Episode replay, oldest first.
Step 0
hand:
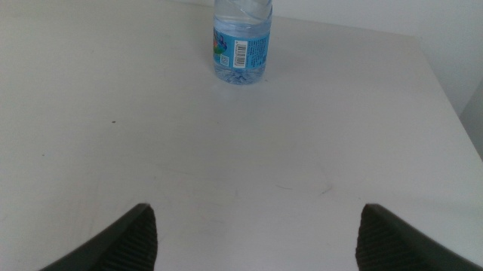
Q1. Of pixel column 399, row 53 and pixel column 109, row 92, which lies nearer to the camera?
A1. pixel column 109, row 92

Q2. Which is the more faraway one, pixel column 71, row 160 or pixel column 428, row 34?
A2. pixel column 428, row 34

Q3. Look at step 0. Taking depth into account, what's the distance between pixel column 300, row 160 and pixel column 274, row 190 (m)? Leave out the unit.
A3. 0.046

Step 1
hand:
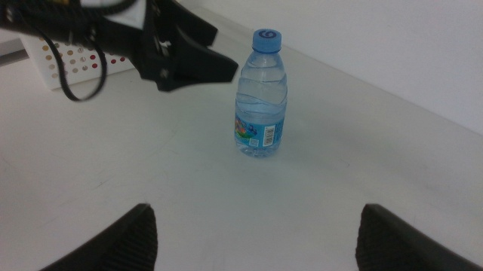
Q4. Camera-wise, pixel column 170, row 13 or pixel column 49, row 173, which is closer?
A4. pixel column 170, row 13

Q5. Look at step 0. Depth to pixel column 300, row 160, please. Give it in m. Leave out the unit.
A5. 0.317

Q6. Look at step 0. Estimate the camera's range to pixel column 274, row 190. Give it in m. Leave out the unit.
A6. 0.287

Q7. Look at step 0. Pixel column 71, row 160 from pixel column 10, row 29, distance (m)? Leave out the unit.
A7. 0.278

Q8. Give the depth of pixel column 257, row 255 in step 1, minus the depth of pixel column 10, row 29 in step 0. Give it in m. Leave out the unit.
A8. -0.100

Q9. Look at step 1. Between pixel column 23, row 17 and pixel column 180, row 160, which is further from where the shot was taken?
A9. pixel column 180, row 160

